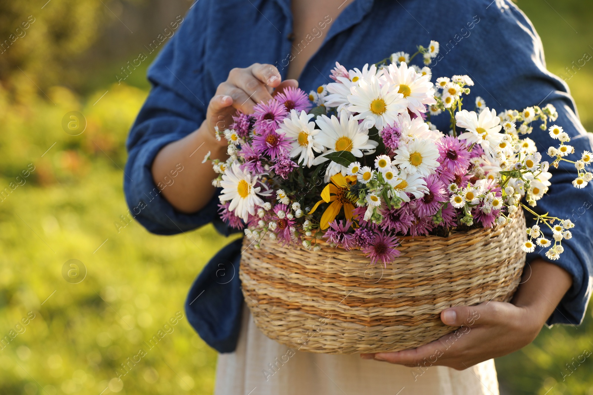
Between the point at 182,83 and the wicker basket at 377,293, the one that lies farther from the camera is the point at 182,83.
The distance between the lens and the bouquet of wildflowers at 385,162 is 24.0 in.
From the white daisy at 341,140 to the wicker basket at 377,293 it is 5.8 in.
